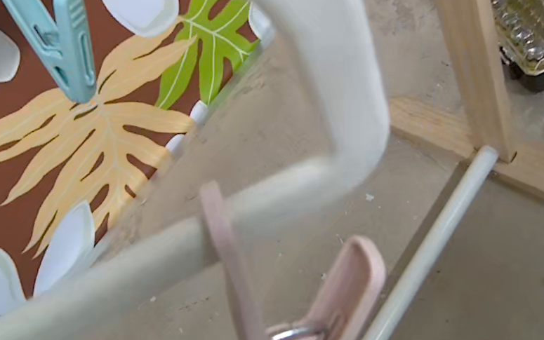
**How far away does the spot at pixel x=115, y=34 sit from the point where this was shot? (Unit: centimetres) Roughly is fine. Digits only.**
48

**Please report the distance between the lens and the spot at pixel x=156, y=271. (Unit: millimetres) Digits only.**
85

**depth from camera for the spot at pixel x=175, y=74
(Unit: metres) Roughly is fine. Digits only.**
0.54

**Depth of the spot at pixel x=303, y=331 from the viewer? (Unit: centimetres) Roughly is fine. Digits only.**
12

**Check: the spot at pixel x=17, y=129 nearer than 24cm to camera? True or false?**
False

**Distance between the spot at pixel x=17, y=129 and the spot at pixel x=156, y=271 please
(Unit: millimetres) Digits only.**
422

